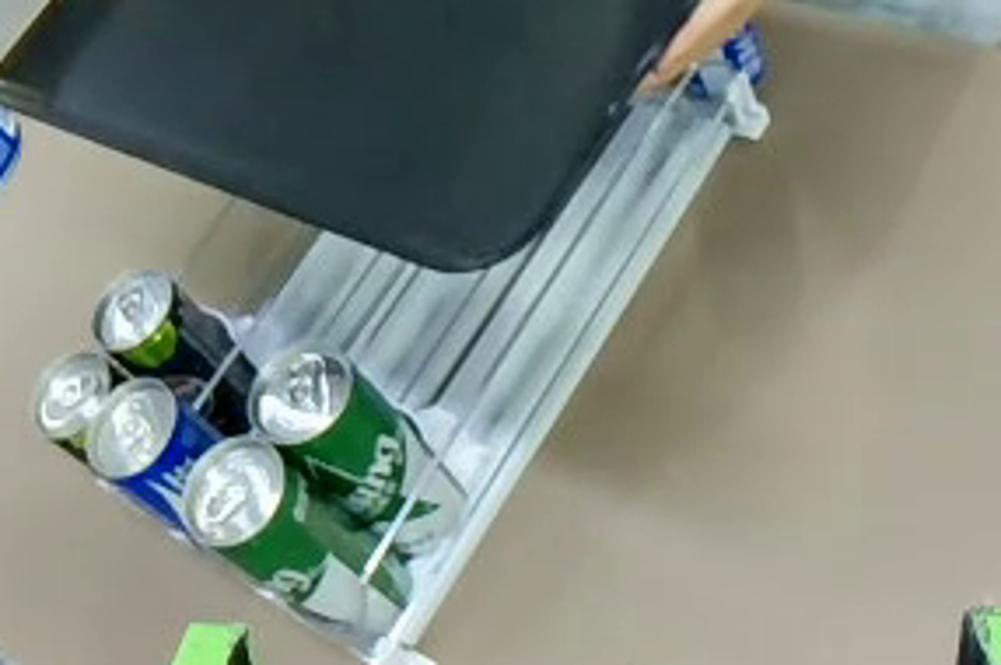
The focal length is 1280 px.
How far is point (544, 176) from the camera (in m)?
0.511
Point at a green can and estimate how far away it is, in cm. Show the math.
Location: (313, 404)
Edge pixels: (324, 487), (393, 408)
Apparent size = sqrt((393 - 324)^2 + (487 - 408)^2) = 105 px
Real size: about 4.8 cm
Depth = focal length * real size / apparent size = 1280 * 4.8 / 105 = 58.5 cm
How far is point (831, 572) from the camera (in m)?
0.578
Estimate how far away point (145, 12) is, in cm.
67.8
